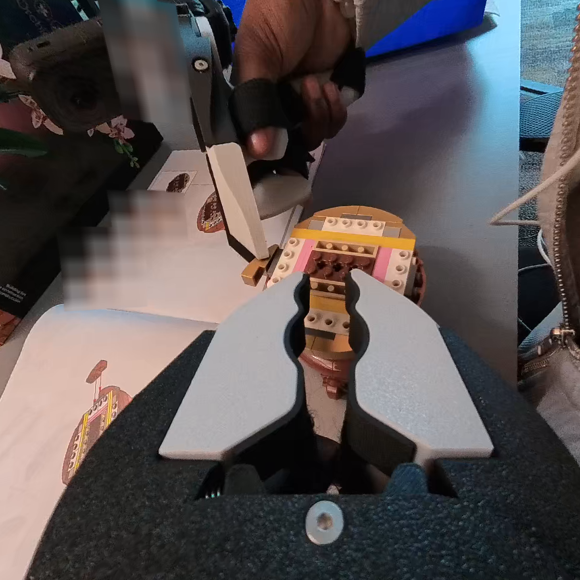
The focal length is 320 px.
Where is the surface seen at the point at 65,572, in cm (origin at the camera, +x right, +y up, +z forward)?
(-3.3, -4.2, 5.1)

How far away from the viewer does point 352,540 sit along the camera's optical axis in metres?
0.046

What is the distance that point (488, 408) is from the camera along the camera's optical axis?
2.59 inches

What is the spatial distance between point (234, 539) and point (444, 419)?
1.78 inches

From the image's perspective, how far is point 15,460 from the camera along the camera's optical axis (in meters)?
0.226

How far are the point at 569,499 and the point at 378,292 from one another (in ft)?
0.232

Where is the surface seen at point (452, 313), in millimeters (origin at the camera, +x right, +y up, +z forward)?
(101, -15, 188)

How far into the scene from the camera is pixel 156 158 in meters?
0.384

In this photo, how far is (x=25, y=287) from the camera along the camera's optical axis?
0.300m

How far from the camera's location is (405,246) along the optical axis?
146 millimetres

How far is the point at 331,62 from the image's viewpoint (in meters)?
0.205

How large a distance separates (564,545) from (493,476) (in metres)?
0.012

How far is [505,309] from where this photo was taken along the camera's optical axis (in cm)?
18.0

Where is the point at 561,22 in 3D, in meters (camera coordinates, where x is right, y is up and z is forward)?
(1.303, 1.270, 1.434)

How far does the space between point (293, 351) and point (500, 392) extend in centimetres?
5.5

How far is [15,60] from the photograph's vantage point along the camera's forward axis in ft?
0.624

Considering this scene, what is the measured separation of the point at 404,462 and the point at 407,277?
0.295ft

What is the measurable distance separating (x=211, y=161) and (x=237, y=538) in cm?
15.4
